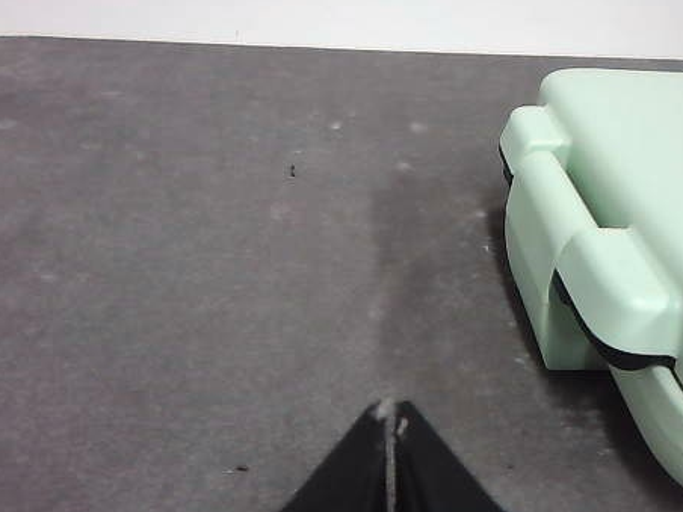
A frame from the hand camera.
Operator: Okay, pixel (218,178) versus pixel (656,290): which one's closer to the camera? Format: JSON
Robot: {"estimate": "pixel (656,290)"}
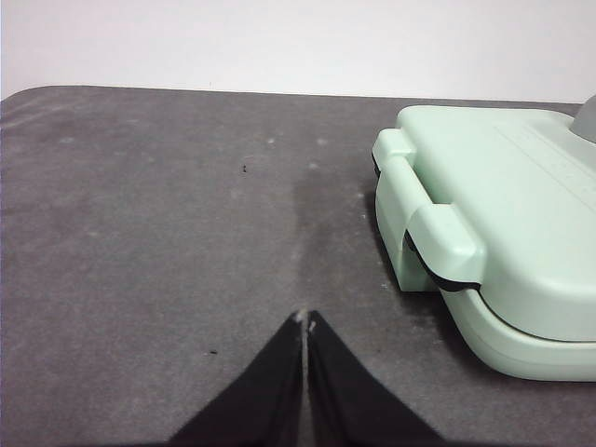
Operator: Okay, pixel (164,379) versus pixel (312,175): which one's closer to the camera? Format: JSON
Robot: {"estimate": "pixel (164,379)"}
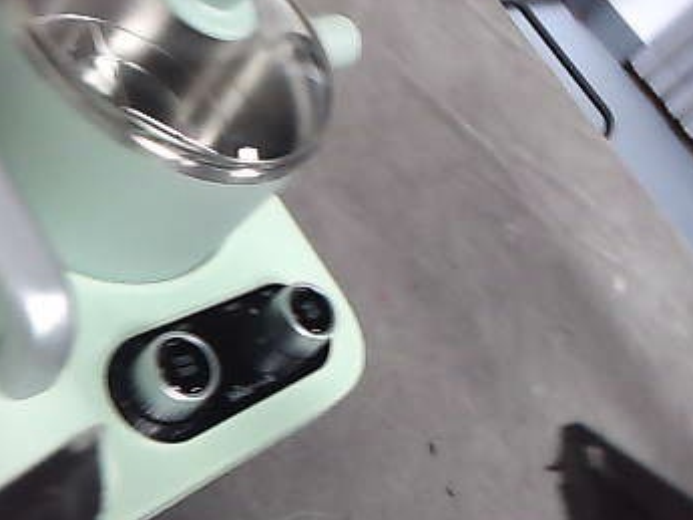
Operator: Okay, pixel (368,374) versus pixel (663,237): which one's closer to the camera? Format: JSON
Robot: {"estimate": "pixel (368,374)"}
